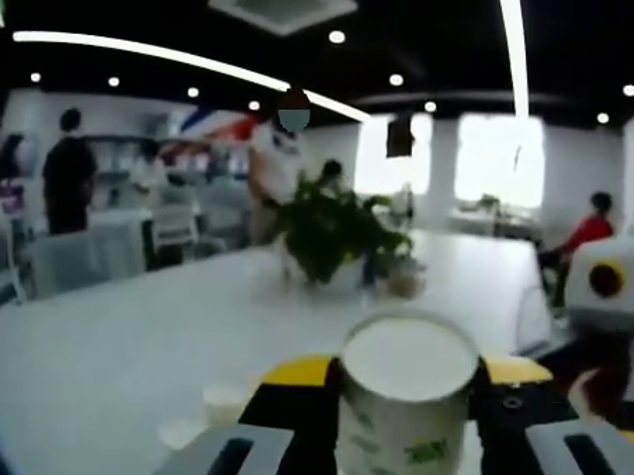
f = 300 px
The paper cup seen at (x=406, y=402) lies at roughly 3.3 inches from the camera.
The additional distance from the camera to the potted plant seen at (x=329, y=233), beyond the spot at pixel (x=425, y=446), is 24.7 inches.
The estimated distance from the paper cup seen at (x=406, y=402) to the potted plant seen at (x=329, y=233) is 25.1 inches.
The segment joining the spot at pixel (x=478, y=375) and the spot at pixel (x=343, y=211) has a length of 26.6 inches.
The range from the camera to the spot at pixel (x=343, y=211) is 29.7 inches.
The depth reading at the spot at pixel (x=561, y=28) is 63.5 inches.
